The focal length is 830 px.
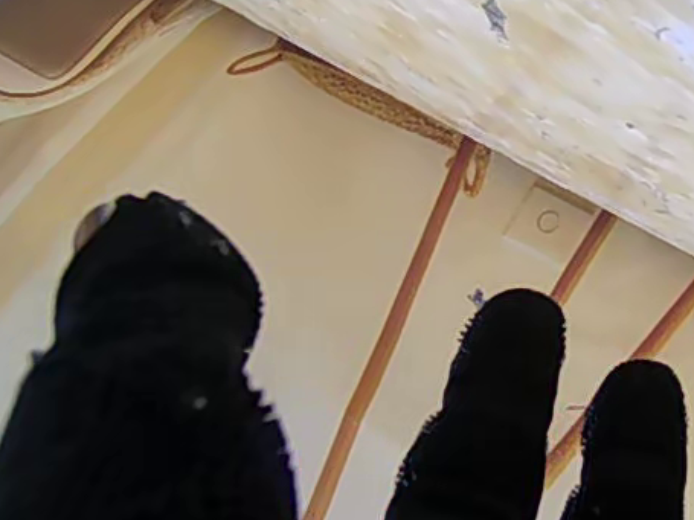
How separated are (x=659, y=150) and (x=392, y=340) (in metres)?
0.270

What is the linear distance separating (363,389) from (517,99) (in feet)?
0.787

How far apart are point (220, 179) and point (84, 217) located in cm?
8.6

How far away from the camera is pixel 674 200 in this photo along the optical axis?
0.337 m

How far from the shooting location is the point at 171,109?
60.4 cm

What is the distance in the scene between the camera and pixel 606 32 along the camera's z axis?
0.214 metres

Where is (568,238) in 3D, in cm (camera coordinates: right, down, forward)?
(13.5, -1.3, 49.5)

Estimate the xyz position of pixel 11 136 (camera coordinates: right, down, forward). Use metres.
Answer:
(-0.209, -0.081, 0.613)

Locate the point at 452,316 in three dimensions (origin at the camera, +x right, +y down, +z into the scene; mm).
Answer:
(67, 35, 518)

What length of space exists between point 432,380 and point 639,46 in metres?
0.332

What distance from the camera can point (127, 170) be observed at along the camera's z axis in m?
0.595

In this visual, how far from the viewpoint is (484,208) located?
20.62 inches

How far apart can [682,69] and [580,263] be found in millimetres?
288

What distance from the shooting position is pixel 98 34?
2.084 feet

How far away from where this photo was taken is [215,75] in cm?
60.6

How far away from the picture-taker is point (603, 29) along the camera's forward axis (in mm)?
212

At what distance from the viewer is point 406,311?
528 mm

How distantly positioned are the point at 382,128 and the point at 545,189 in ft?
0.399
